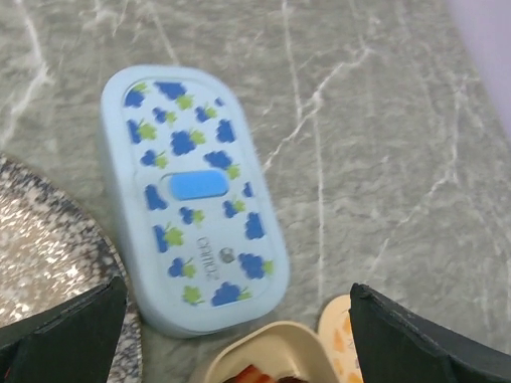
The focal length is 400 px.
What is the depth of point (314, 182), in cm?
38.2
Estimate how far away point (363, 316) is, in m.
0.13
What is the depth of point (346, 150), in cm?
41.9
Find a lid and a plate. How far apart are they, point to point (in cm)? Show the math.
Lid: at (209, 268), depth ~ 24.6 cm
Plate: at (17, 248), depth ~ 23.8 cm
Offset in the image plane ~ 11.7 cm
Depth offset = 24.6 - 23.8 = 0.8 cm
Distance = sqrt(offset in the image plane**2 + depth offset**2) = sqrt(11.7**2 + 0.8**2) = 11.7 cm
